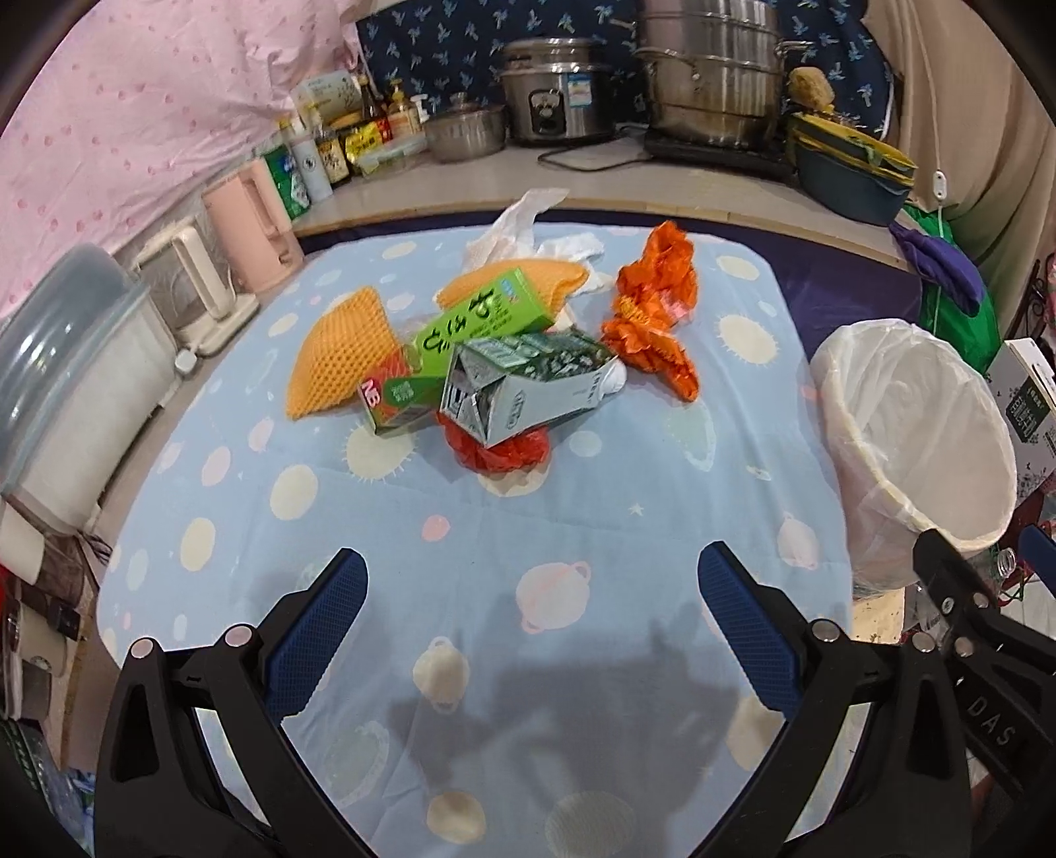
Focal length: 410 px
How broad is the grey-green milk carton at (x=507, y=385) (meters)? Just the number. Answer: 0.055
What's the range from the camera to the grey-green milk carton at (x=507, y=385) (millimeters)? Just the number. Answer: 202
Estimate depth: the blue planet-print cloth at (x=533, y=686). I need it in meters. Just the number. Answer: 0.186
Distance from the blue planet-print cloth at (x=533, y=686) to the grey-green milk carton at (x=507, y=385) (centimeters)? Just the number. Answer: 16.1
